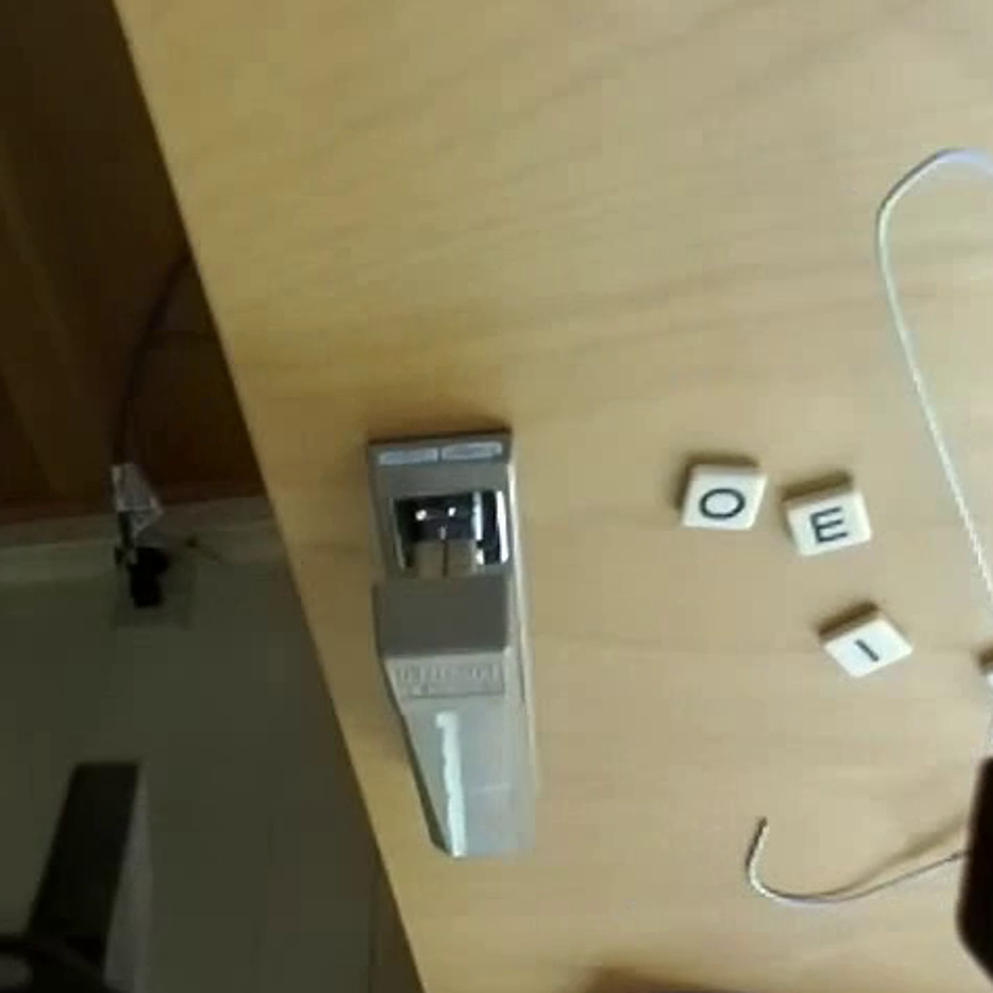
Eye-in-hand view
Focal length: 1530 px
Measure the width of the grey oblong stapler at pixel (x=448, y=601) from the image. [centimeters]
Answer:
3.6 cm
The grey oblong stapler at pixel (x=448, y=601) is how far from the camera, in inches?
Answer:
15.0 in
